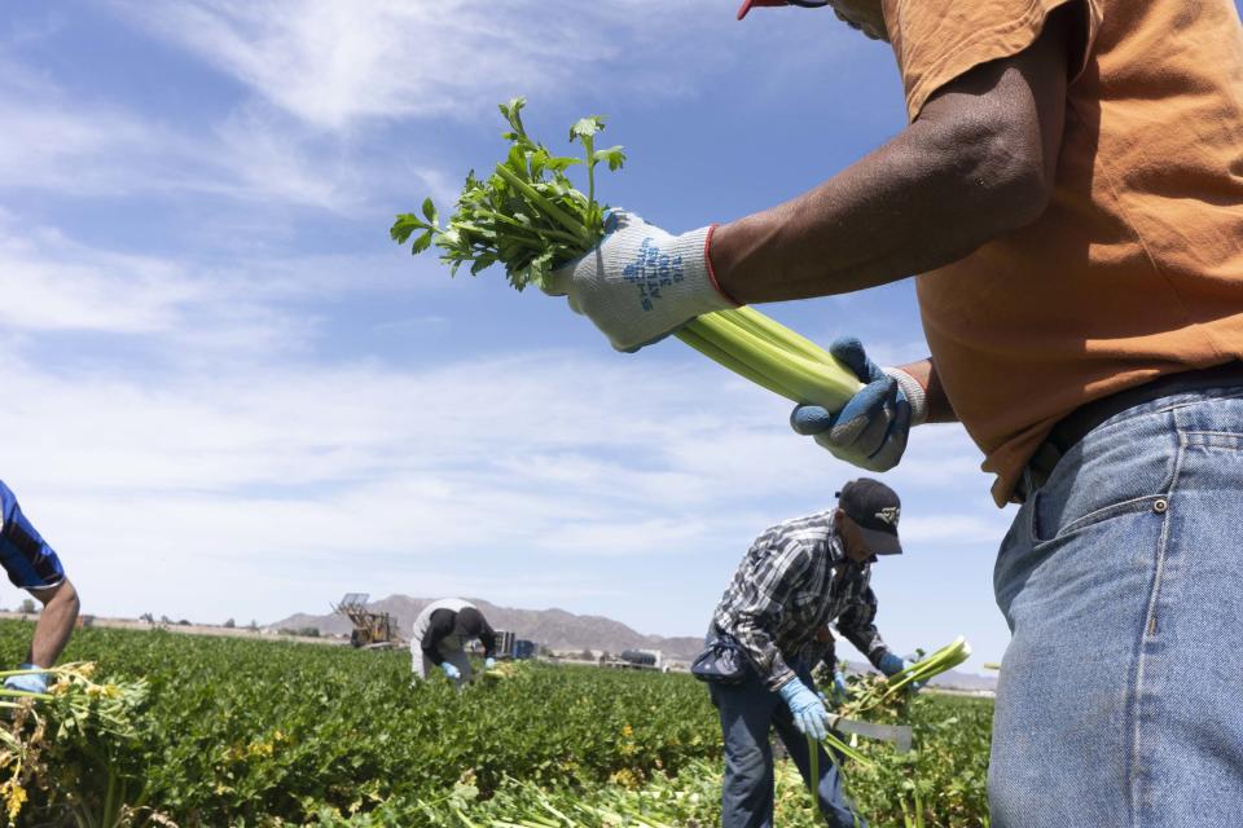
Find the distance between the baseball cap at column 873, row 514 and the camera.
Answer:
3.96 m
